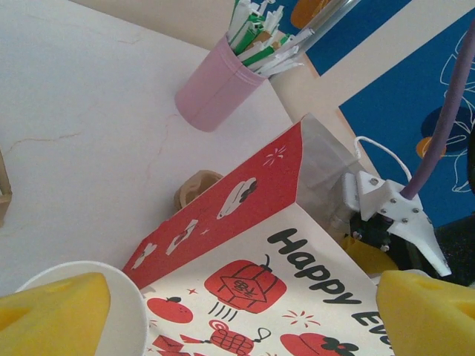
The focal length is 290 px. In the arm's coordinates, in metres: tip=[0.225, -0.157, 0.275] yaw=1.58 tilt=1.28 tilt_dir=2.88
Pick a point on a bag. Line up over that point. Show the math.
Bag: at (240, 276)
Going straight down, the gripper lands: below the picture
Gap right in the picture: about 0.056 m
Gap up in the picture: about 0.040 m
Picture right, in the arm's axes = (cos(yaw), sin(yaw)) = (cos(1.58), sin(1.58)) = (-0.009, 1.000)
Picture up, in the arm's axes = (-sin(yaw), cos(yaw)) = (-1.000, -0.009)
Move = gap right * picture right + gap up * picture up = 0.056 * (-0.009, 1.000) + 0.040 * (-1.000, -0.009) = (-0.041, 0.056) m
Target = tip + move = (0.225, -0.157) + (-0.041, 0.056) = (0.184, -0.101) m
Length of the move = sqrt((-0.041)^2 + 0.056^2) = 0.069 m
Lined up already (within 0.02 m)? 0.069 >= 0.02, so no
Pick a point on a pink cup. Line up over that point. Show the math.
Pink cup: at (221, 83)
Going straight down, the gripper lands: below the picture
Gap right in the picture: about 0.086 m
Gap up in the picture: about 0.406 m
Picture right, in the arm's axes = (cos(yaw), sin(yaw)) = (cos(1.58), sin(1.58)) = (-0.009, 1.000)
Picture up, in the arm's axes = (-sin(yaw), cos(yaw)) = (-1.000, -0.009)
Move = gap right * picture right + gap up * picture up = 0.086 * (-0.009, 1.000) + 0.406 * (-1.000, -0.009) = (-0.407, 0.082) m
Target = tip + move = (0.225, -0.157) + (-0.407, 0.082) = (-0.182, -0.075) m
Length of the move = sqrt((-0.407)^2 + 0.082^2) = 0.415 m
Lined up already (within 0.02 m)? 0.415 >= 0.02, so no
